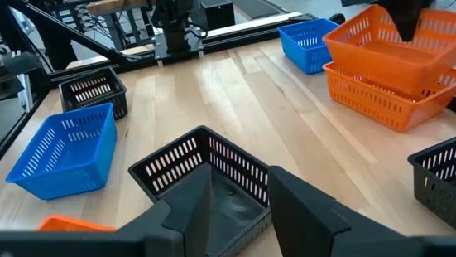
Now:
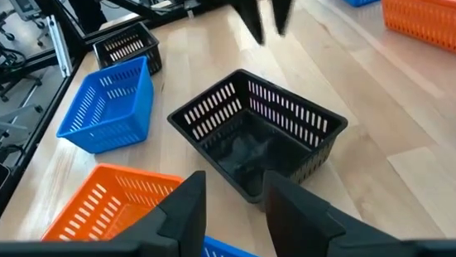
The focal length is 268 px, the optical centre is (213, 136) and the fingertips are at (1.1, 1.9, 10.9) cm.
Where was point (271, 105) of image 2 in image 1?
[229, 162]
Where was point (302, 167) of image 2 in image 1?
[254, 227]
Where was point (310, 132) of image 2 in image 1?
[264, 190]
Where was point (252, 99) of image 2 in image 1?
[212, 154]
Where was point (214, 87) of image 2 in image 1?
[177, 141]
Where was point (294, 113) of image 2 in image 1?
[249, 172]
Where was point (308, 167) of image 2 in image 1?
[260, 227]
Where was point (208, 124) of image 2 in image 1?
[168, 176]
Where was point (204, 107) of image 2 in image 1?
[165, 160]
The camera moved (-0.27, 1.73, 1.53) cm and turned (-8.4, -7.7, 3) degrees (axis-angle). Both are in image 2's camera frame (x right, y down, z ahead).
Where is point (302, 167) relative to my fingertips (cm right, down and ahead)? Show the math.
In image 1: (254, 227)
Lens distortion: small
With the camera's turn undone = (254, 227) rotated by (8.4, 7.7, -3) degrees = (293, 184)
Shift in y = 184 − 167 = 17 px
Pixels from centre = 184 − 136 = 48 px
Depth = (focal length × move down − pixels from centre × move ahead) / shift = (268 × 1.73 − 48 × 1.53) / 17 = (463.64 − 73.44) / 17 = 390.2 / 17 = 23.0 cm
Right of the camera = (x − centre x) × depth / focal length = (302 − 213) × 23.0 / 268 = 7.6 cm
Down from the camera = (y − centre y) × depth / focal length = (167 − 136) × 23.0 / 268 = 2.7 cm
From the fingertips = (right, down, depth) − fingertips = (7.6, 2.7, 23.0) − (1.1, 1.9, 10.9) = (6.5, 0.8, 12.1) cm
Between the fingers? no
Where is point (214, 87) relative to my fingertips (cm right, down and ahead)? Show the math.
In image 1: (177, 141)
Lens distortion: small
With the camera's turn undone = (177, 141) rotated by (8.4, 7.7, -3) degrees = (212, 103)
Shift in y = 103 − 87 = 16 px
Pixels from centre = 103 − 136 = -33 px
Depth = (focal length × move down − pixels from centre × move ahead) / shift = (268 × 1.73 − (-33) × 1.53) / 16 = (463.64 − (-50.49)) / 16 = 514.13 / 16 = 32.1 cm
Right of the camera = (x − centre x) × depth / focal length = (214 − 213) × 32.1 / 268 = 0.1 cm
Down from the camera = (y − centre y) × depth / focal length = (87 − 136) × 32.1 / 268 = -5.9 cm
From the fingertips = (right, down, depth) − fingertips = (0.1, -5.9, 32.1) − (1.1, 1.9, 10.9) = (-1.0, -7.8, 21.2) cm
Between the fingers? no
